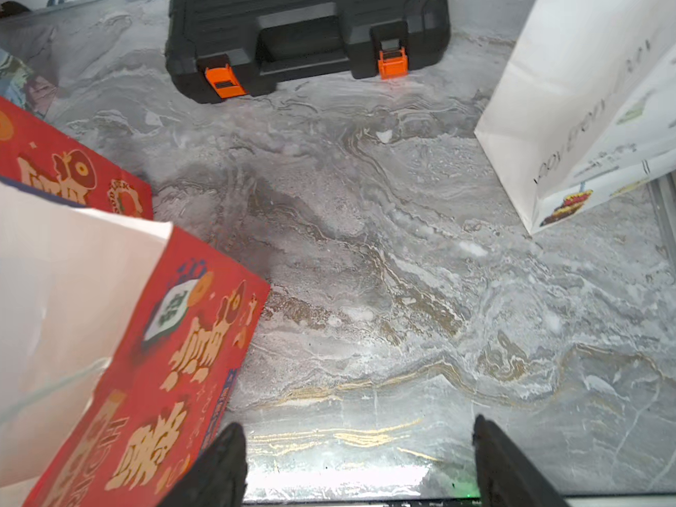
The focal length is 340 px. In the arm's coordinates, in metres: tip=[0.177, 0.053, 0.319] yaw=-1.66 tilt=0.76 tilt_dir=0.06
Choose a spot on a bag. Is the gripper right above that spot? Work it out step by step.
Bag: pixel (668, 42)
Where the gripper would land: (403, 377)
Gap right in the picture ~ 0.143 m
Gap up in the picture ~ 0.161 m
Picture right, in the arm's axes = (cos(yaw), sin(yaw)) = (cos(-1.66), sin(-1.66)) = (-0.089, -0.996)
Picture up, in the arm's axes = (-sin(yaw), cos(yaw)) = (0.996, -0.089)
Move = gap right * picture right + gap up * picture up = 0.143 * (-0.089, -0.996) + 0.161 * (0.996, -0.089) = (0.148, -0.157) m
Target = tip + move = (0.177, 0.053) + (0.148, -0.157) = (0.325, -0.104) m
Distance to move = sqrt(0.148**2 + (-0.157)**2) = 0.216 m
Lined up (within 0.02 m)? 0.216 >= 0.02, so no
